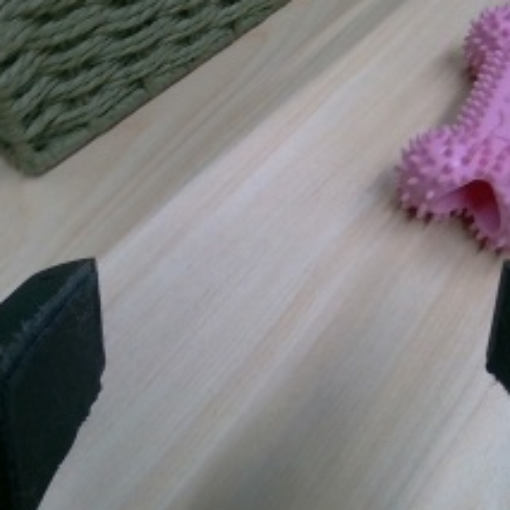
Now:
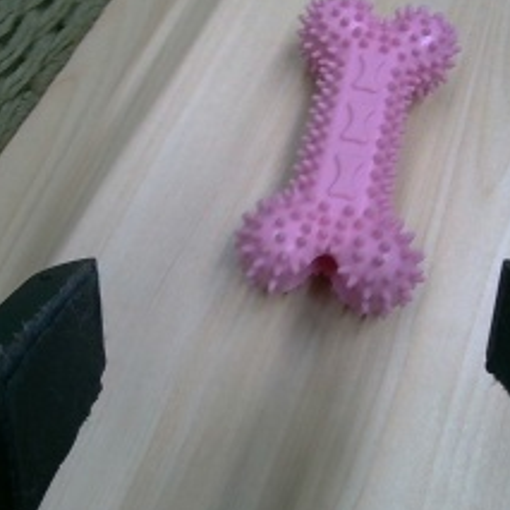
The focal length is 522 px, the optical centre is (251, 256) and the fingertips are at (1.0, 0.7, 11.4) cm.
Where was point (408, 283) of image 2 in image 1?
out of view
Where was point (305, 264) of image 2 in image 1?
[465, 181]
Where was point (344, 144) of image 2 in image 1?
[508, 104]
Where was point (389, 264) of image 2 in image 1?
out of view
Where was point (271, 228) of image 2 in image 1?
[440, 145]
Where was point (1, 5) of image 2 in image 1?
out of view
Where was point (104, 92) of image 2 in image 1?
[287, 49]
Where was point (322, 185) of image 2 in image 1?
[486, 127]
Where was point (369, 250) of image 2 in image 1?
out of view
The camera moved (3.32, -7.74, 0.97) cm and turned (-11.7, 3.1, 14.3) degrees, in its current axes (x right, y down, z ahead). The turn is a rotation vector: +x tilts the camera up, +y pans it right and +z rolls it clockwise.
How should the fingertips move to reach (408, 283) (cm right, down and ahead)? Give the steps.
Match in image 1: out of view, so can't triangulate
Depth ≈ 15.3 cm
Right of the camera = (x - centre x) * depth / focal length = (408 - 251) * 15.3 / 522 = 4.6 cm
Down from the camera = (y - centre y) * depth / focal length = (283 - 256) * 15.3 / 522 = 0.8 cm
Offset = (right, down, depth) - fingertips = (4.6, 0.8, 15.3) - (1.0, 0.7, 11.4) = (3.6, 0.1, 3.9) cm
If I closed now, would that point be between the fingertips? no
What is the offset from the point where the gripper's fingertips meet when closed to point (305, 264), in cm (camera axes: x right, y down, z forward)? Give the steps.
Match in image 1: (465, 181)
Lens distortion: small
Without the rotation = (465, 181) rotated by (11.7, -3.1, -14.3) degrees = (405, 20)
Disparity in y = 20 - 264 = -244 px
Pixels from centre = 20 - 256 = -236 px
Depth = (focal length * move down - pixels from centre * move ahead) / disparity = (522 * (-7.74) - (-236) * 0.97) / (-244) = (-4040.28 - (-228.92)) / (-244) = -3811.36 / (-244) = 15.6 cm
Right of the camera = (x - centre x) * depth / focal length = (305 - 251) * 15.6 / 522 = 1.6 cm
Down from the camera = (y - centre y) * depth / focal length = (264 - 256) * 15.6 / 522 = 0.2 cm
Offset = (right, down, depth) - fingertips = (1.6, 0.2, 15.6) - (1.0, 0.7, 11.4) = (0.6, -0.5, 4.2) cm
If I closed now, would that point be between the fingertips? no
